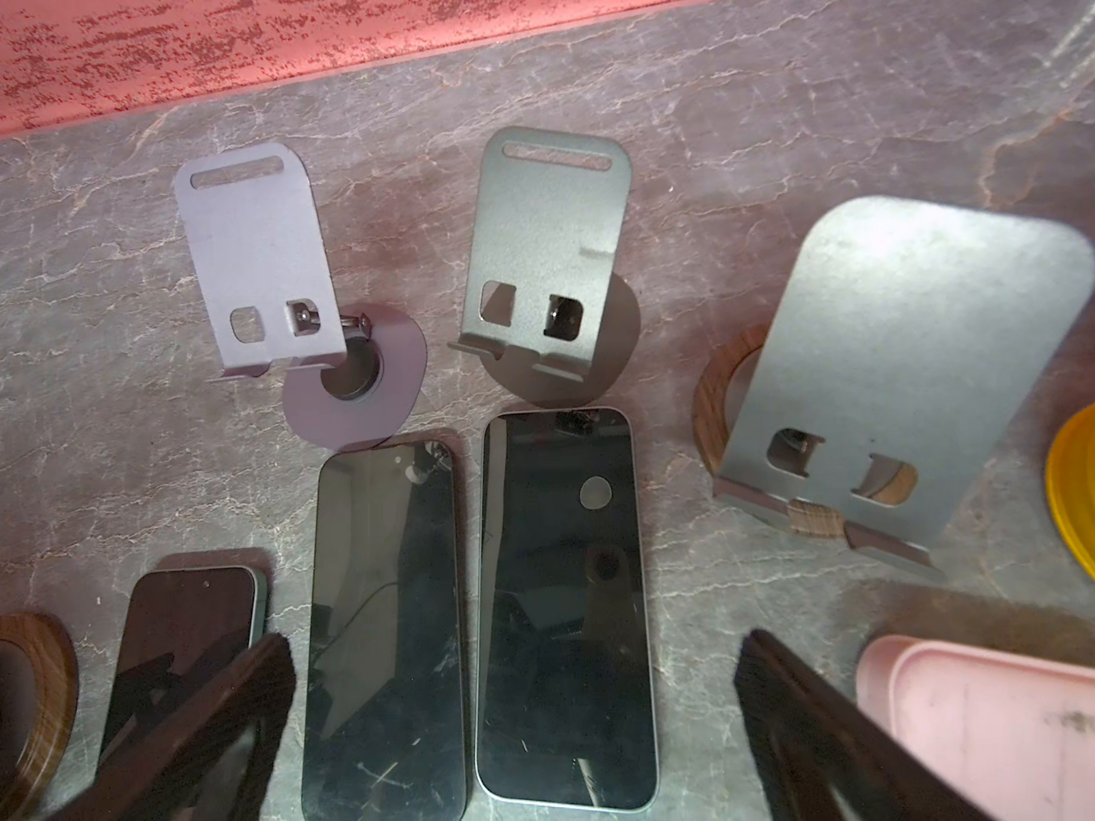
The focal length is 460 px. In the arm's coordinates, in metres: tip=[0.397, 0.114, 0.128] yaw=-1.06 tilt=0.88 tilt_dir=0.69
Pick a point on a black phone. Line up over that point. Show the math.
Black phone: pixel (194, 620)
Going straight down, the gripper lands at: (559, 633)
Error right in the image ≈ -0.173 m
Error up in the image ≈ 0.005 m
Image right, in the arm's axes = (cos(yaw), sin(yaw)) = (cos(-1.06), sin(-1.06)) = (0.489, -0.872)
Image up, in the arm's axes = (-sin(yaw), cos(yaw)) = (0.872, 0.489)
Move = error right * image right + error up * image up = -0.173 * (0.489, -0.872) + 0.005 * (0.872, 0.489) = (-0.080, 0.153) m
Goal = tip + move = (0.397, 0.114) + (-0.080, 0.153) = (0.317, 0.267) m
Distance to move = sqrt((-0.080)^2 + 0.153^2) = 0.173 m
Lined up to begin with (within 0.02 m)? 0.173 >= 0.02, so no
